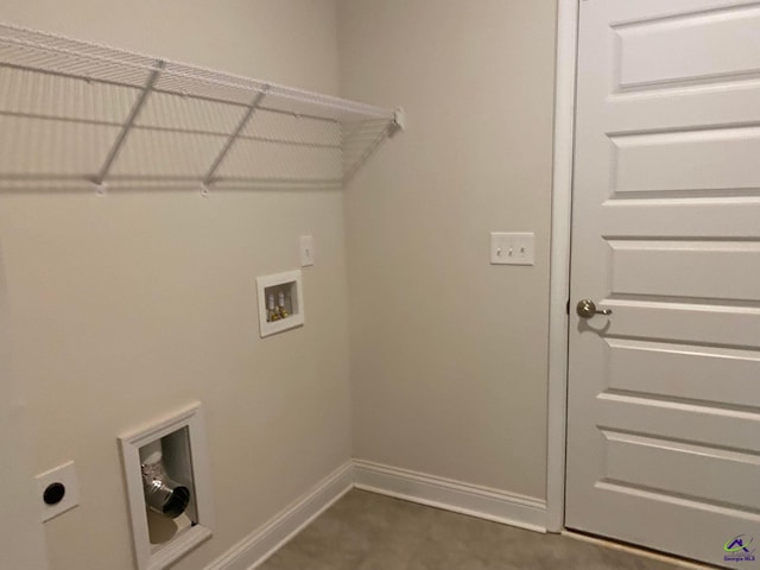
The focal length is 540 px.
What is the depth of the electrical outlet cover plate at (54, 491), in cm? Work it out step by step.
Edge pixels: (73, 461), (42, 521)
Physical size ~ 17.4 cm
Size in the image = sqrt((73 - 42)**2 + (521 - 461)**2) = 68 px
Depth = focal length * physical size / size in the image = 540 * 17.4 / 68 = 138.2 cm
